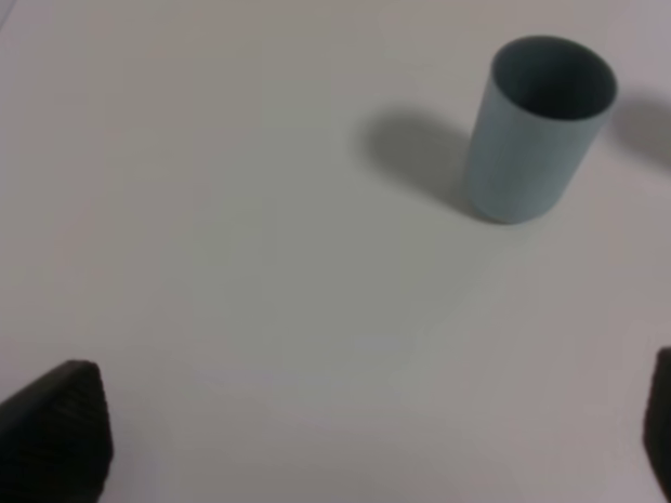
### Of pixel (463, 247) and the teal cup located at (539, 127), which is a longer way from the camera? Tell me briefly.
Pixel (463, 247), by depth.

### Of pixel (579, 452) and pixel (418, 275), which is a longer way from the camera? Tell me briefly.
Pixel (418, 275), by depth.

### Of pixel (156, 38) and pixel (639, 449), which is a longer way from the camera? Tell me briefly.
Pixel (156, 38), by depth.

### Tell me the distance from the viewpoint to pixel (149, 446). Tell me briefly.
Roughly 292 mm.

